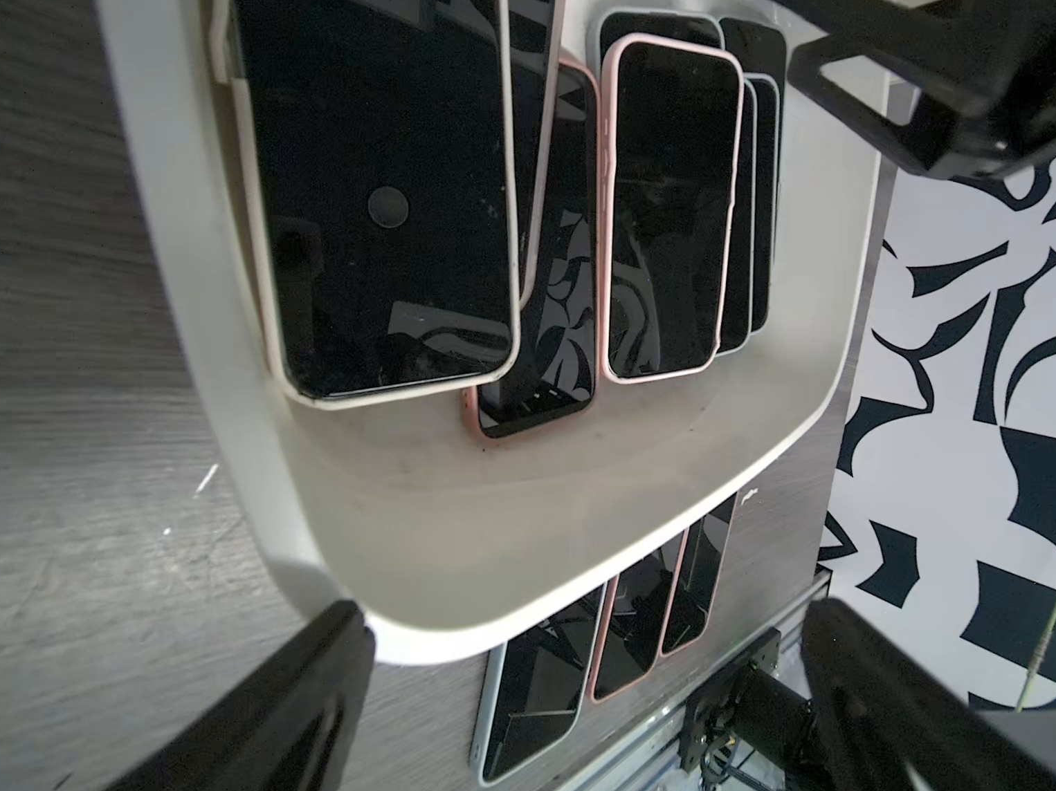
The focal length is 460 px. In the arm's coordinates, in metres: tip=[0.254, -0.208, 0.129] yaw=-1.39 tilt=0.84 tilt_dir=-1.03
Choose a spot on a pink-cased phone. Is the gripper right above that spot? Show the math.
Pink-cased phone: pixel (636, 36)
Where the gripper would land: (358, 466)
Offset right in the picture ≈ 0.124 m
Offset up in the picture ≈ 0.161 m
Picture right, in the arm's axes = (cos(yaw), sin(yaw)) = (cos(-1.39), sin(-1.39)) = (0.180, -0.984)
Picture up, in the arm's axes = (-sin(yaw), cos(yaw)) = (0.984, 0.180)
Move = offset right · picture right + offset up · picture up = 0.124 · (0.180, -0.984) + 0.161 · (0.984, 0.180) = (0.181, -0.093) m
Goal = tip + move = (0.254, -0.208) + (0.181, -0.093) = (0.435, -0.301) m
Length of the move = √(0.181² + (-0.093)²) = 0.203 m
Lined up (within 0.02 m)? 0.203 ≥ 0.02, so no
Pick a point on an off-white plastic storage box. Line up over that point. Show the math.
Off-white plastic storage box: pixel (479, 581)
Where the gripper would land: (358, 466)
Offset right in the picture ≈ 0.009 m
Offset up in the picture ≈ -0.018 m
Picture right, in the arm's axes = (cos(yaw), sin(yaw)) = (cos(-1.39), sin(-1.39)) = (0.180, -0.984)
Picture up, in the arm's axes = (-sin(yaw), cos(yaw)) = (0.984, 0.180)
Move = offset right · picture right + offset up · picture up = 0.009 · (0.180, -0.984) + (-0.018) · (0.984, 0.180) = (-0.016, -0.012) m
Goal = tip + move = (0.254, -0.208) + (-0.016, -0.012) = (0.238, -0.220) m
Length of the move = √((-0.016)² + (-0.012)²) = 0.02000 m
Already lined up (within 0.02 m)? 0.02000 ≥ 0.02, so no
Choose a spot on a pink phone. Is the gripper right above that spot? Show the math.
Pink phone: pixel (673, 85)
Where the gripper would land: (358, 466)
Offset right in the picture ≈ 0.148 m
Offset up in the picture ≈ 0.147 m
Picture right, in the arm's axes = (cos(yaw), sin(yaw)) = (cos(-1.39), sin(-1.39)) = (0.180, -0.984)
Picture up, in the arm's axes = (-sin(yaw), cos(yaw)) = (0.984, 0.180)
Move = offset right · picture right + offset up · picture up = 0.148 · (0.180, -0.984) + 0.147 · (0.984, 0.180) = (0.171, -0.119) m
Goal = tip + move = (0.254, -0.208) + (0.171, -0.119) = (0.425, -0.327) m
Length of the move = √(0.171² + (-0.119)²) = 0.208 m
Lined up (within 0.02 m)? 0.208 ≥ 0.02, so no
